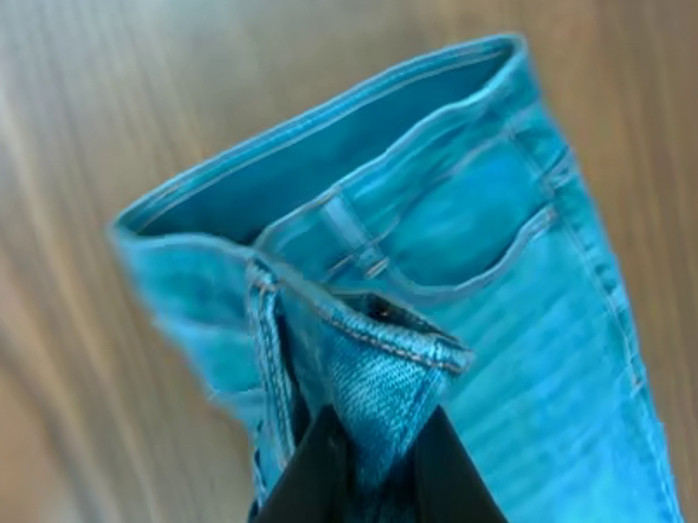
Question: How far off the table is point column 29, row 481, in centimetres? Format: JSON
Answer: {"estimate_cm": 0.0}

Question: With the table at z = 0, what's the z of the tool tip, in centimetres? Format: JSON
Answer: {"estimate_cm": 18.8}

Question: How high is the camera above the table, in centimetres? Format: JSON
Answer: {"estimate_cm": 26.9}

